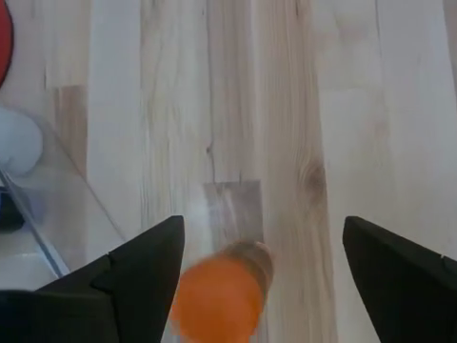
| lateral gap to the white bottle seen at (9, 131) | Left 171mm. |
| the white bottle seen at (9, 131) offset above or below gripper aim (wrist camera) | Up 11mm. |
